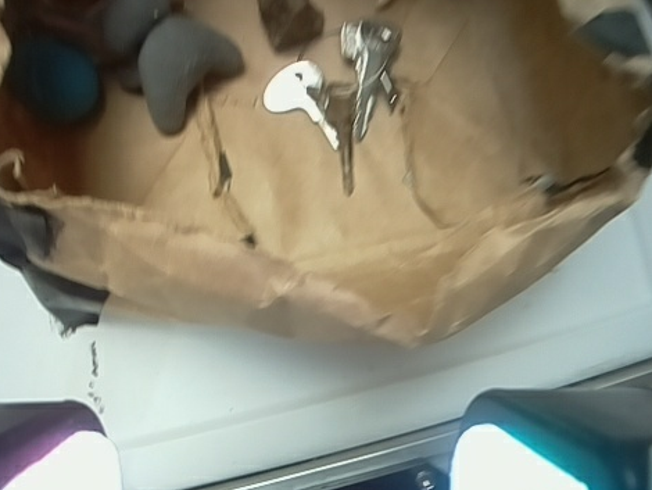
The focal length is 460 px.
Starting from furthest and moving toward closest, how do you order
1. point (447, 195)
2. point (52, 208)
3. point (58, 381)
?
point (447, 195) → point (58, 381) → point (52, 208)

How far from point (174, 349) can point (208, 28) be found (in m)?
0.160

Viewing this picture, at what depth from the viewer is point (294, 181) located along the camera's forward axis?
0.791 feet

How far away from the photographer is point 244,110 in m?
0.243

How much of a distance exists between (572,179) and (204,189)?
174 millimetres

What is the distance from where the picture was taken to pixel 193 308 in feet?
0.401

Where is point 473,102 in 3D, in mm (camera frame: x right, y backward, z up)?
(80, -257, 77)

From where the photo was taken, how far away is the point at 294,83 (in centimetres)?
24.7

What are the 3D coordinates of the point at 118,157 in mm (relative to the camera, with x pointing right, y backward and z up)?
(-107, -228, 46)

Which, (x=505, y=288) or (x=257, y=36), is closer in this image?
(x=505, y=288)

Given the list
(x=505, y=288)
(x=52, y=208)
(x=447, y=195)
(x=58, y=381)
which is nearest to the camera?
(x=52, y=208)

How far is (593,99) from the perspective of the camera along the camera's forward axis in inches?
8.17

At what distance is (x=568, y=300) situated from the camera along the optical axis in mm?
247

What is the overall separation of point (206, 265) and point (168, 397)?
0.451 ft

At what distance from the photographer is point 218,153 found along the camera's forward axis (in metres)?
0.236

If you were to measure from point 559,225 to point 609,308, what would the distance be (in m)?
0.157

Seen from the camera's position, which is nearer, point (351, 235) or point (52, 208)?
point (52, 208)

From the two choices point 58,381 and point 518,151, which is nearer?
point 58,381

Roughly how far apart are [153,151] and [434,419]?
0.649 feet

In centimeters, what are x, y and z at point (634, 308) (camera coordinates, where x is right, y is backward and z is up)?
(16.5, -25.0, -3.4)

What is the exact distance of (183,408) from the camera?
21.6cm

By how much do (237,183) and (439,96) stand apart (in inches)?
4.66

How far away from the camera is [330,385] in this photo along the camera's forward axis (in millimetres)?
226
